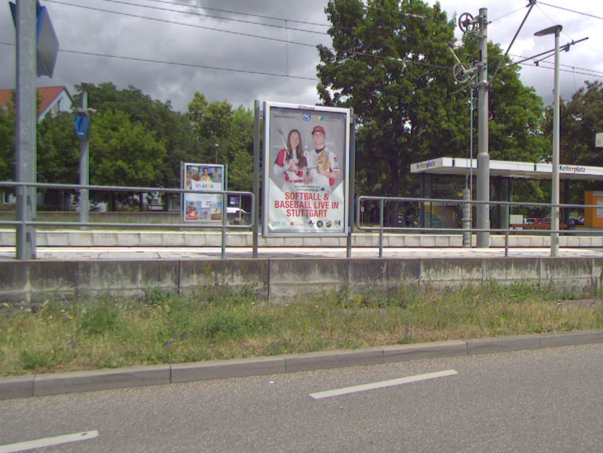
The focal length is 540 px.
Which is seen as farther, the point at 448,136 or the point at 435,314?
the point at 448,136

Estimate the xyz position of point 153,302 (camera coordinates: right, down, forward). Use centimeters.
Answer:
(-186, 92, 699)

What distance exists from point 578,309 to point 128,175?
34.5 m

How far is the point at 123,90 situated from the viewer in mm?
46517

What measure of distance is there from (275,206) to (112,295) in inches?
103

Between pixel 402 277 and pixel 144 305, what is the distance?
374cm

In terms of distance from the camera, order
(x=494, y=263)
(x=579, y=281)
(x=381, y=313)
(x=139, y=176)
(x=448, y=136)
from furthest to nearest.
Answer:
(x=139, y=176) > (x=448, y=136) > (x=579, y=281) > (x=494, y=263) > (x=381, y=313)

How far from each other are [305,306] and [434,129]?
23176 mm

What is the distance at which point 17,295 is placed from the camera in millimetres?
6642

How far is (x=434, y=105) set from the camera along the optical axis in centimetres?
2722

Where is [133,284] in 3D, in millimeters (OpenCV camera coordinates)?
(-2104, 699, 7001)

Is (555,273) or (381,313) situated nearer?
(381,313)

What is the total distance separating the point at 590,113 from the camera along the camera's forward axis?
29675 millimetres

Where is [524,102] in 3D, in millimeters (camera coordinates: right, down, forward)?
(13089, -6988, 30567)

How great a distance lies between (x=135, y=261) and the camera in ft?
23.1

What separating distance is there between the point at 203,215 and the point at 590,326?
13.7 meters

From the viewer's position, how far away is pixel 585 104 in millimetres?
31497

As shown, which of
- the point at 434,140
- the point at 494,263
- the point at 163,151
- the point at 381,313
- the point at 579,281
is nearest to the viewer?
the point at 381,313

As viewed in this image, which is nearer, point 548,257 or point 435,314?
point 435,314

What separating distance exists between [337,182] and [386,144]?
71.5 feet

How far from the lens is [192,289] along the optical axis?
712cm

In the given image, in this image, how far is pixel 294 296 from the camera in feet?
23.5

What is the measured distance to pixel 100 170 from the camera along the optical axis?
1444 inches
